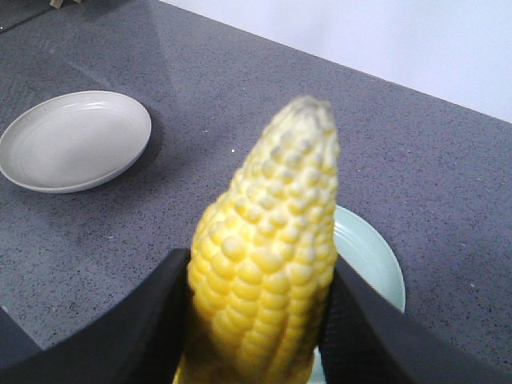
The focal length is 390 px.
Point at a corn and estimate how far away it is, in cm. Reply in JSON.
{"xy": [262, 264], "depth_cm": 9.1}
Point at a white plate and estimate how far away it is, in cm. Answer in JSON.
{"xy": [78, 139], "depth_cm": 56.1}
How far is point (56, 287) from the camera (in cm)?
41.4
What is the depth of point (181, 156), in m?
0.54
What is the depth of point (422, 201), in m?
0.49
